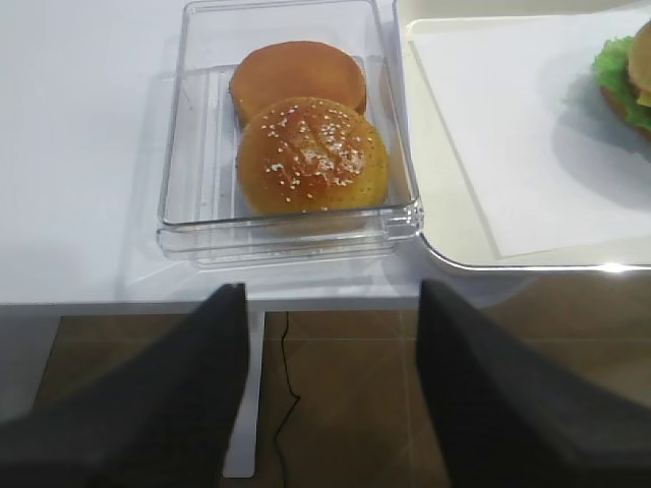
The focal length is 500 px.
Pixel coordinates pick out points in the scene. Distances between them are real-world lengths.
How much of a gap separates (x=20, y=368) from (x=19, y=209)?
88.7 centimetres

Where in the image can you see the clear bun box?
(289, 220)

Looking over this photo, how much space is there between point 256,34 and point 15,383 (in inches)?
37.86

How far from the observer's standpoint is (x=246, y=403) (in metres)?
1.009

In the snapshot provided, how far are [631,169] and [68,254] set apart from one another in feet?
1.147

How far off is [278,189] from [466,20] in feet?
0.777

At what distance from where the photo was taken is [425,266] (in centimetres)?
28.5

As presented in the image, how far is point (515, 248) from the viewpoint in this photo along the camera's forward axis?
288 millimetres

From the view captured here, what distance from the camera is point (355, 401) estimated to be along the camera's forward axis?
1021 millimetres

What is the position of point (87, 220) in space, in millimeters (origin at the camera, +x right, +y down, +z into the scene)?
(-149, 0, 312)

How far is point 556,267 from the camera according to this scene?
256mm

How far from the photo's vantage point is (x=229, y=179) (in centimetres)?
32.5

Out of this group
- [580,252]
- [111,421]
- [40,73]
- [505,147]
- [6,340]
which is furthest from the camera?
[6,340]

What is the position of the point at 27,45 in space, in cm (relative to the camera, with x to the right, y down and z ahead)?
(-24.4, -14.3, 41.0)

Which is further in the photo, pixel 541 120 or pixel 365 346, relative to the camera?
pixel 365 346

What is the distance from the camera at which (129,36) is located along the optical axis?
410 millimetres

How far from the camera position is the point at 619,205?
0.991 ft

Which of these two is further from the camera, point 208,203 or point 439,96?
point 439,96
